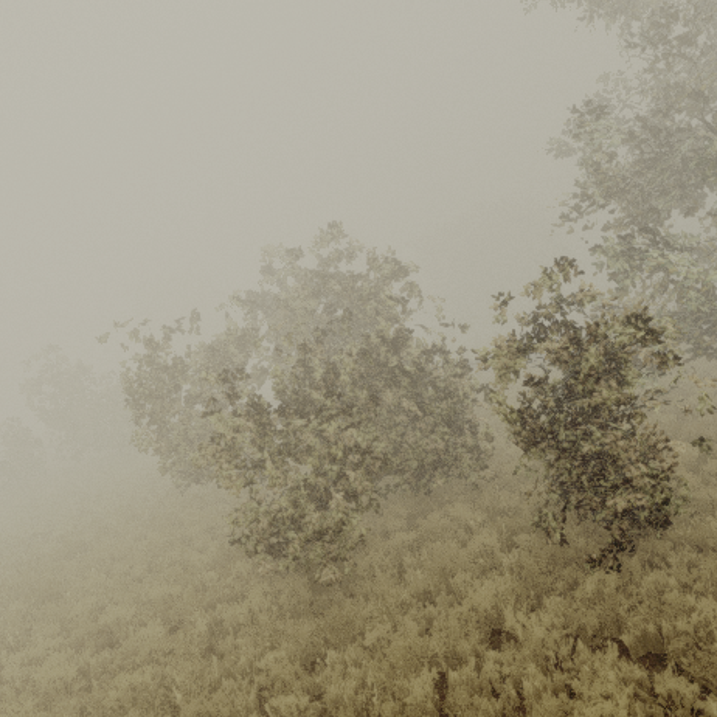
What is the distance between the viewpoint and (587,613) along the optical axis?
248 inches

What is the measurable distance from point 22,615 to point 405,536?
26.5 feet

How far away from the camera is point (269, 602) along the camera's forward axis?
8.28m

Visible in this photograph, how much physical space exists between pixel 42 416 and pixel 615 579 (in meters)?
29.9

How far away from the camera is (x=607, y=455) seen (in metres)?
7.48

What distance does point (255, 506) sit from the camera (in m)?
8.33

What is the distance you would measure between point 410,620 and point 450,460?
436cm

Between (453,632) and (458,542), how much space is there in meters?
3.03

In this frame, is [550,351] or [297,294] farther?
[297,294]

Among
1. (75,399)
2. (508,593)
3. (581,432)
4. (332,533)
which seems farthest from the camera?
(75,399)

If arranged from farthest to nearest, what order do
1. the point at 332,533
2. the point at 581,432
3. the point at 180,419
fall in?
the point at 180,419 > the point at 332,533 > the point at 581,432

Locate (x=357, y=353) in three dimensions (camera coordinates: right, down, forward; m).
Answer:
(-0.04, -0.18, 11.12)

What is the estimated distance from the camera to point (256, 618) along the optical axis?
8.15 metres

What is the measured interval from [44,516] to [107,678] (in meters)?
13.0

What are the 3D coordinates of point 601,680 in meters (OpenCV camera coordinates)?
(2.32, 3.06, 5.13)

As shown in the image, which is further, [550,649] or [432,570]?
[432,570]

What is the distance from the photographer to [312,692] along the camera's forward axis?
6613 mm

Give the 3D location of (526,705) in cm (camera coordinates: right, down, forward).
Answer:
(175, 359, 558)

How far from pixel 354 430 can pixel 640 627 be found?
4.51 metres

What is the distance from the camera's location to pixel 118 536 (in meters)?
14.4

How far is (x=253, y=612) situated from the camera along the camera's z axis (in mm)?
8180
